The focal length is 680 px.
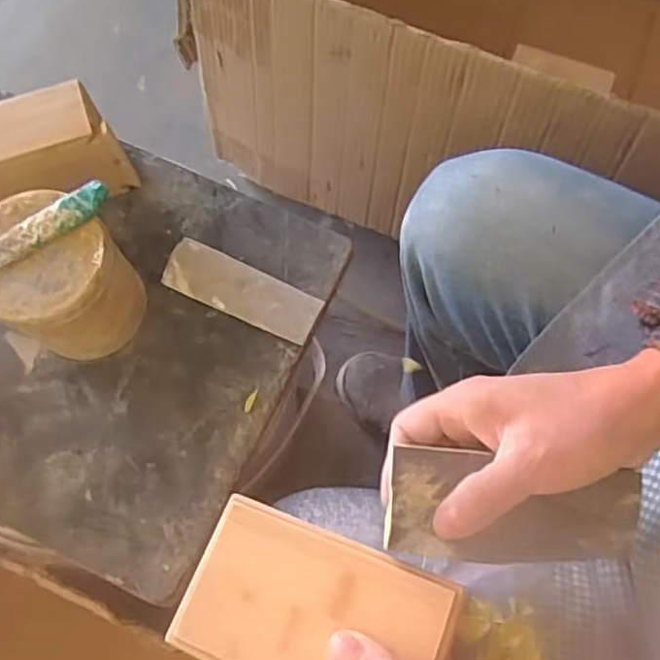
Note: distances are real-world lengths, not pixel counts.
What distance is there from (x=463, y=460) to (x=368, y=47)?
39.9 cm

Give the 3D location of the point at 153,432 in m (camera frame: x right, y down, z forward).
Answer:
(-0.118, 0.068, 0.459)

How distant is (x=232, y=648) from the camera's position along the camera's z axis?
317mm

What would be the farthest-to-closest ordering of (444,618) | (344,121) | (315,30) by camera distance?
(344,121) → (315,30) → (444,618)

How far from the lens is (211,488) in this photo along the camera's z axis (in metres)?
0.445

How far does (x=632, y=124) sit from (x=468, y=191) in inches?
7.77

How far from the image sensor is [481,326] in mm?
451

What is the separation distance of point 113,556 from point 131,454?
0.064 metres

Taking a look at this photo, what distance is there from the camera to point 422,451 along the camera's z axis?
0.326 metres

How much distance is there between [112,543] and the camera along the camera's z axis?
43.9 centimetres

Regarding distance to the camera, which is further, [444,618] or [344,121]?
[344,121]

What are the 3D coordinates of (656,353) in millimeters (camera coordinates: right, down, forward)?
(152, 11, 310)

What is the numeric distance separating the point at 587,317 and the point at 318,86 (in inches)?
14.36

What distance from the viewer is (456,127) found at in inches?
23.86

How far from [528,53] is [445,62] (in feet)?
0.947

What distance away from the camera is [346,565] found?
1.064 feet

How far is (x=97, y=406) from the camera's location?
1.526 feet

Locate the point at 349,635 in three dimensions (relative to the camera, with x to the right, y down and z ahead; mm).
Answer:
(9, 135, 302)

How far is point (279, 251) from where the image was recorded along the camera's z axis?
493mm

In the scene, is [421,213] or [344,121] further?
[344,121]

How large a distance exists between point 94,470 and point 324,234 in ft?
0.740

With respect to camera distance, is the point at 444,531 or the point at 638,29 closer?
the point at 444,531

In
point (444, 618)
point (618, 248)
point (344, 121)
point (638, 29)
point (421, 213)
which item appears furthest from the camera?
point (638, 29)
